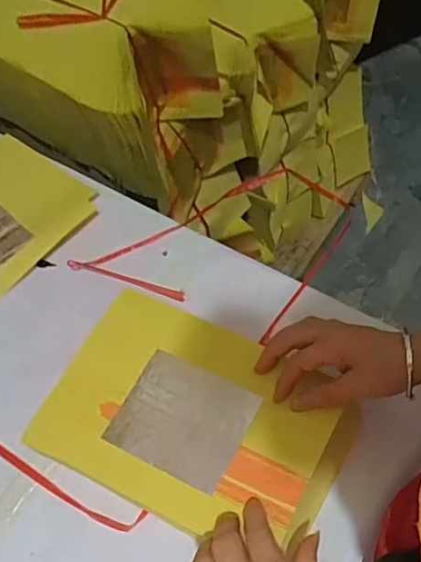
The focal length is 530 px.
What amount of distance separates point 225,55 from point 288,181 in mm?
463

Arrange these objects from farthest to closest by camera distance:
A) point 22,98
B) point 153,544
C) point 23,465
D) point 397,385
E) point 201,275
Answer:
point 22,98 > point 201,275 > point 23,465 > point 153,544 > point 397,385

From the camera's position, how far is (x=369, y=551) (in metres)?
0.404

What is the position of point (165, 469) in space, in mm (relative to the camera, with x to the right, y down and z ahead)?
(-33, 152, 417)

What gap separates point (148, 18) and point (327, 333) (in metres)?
0.624

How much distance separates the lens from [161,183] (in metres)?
0.787

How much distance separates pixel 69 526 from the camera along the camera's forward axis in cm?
46.6

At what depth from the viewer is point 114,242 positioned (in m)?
0.614

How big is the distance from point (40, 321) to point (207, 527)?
0.288m

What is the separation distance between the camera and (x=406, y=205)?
5.512 feet

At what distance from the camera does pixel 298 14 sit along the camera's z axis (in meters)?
1.049

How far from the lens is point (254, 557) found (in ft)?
1.053

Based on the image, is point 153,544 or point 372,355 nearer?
point 372,355

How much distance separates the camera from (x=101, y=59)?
2.231 ft

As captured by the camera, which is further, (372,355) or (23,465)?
(23,465)

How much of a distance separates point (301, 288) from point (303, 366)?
14.7 centimetres

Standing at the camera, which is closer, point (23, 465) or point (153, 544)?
point (153, 544)

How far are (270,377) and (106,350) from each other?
147 mm

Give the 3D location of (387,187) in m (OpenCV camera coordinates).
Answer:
(0.580, -0.286, 1.697)

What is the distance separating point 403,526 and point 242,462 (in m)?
0.133

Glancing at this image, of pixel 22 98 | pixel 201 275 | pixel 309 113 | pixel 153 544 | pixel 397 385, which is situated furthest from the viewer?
pixel 309 113

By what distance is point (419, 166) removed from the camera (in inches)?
68.30

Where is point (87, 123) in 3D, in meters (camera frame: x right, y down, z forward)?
(-0.137, -0.181, 0.727)
